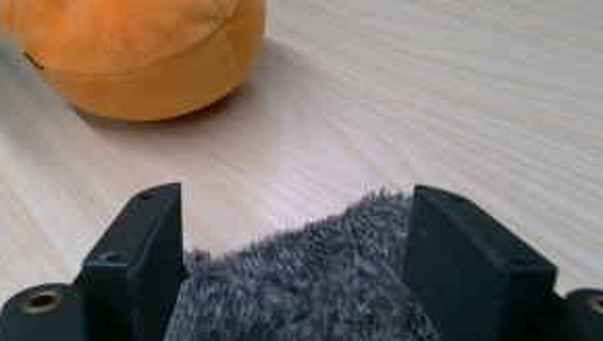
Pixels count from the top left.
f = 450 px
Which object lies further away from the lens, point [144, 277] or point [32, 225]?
Given point [144, 277] and point [32, 225], the farther one from the lens is point [32, 225].

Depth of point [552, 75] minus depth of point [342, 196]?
Taking point [342, 196] as the reference, point [552, 75] is farther away by 62 mm.

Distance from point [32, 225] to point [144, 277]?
The real-world distance between point [144, 277] and point [32, 225] is approximately 174 mm.

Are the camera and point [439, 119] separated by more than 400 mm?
No.

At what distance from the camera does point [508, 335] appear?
The camera is separated from point [508, 335] by 73 mm.

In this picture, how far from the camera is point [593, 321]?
From the viewpoint of this photo, point [593, 321] is 65 mm away.

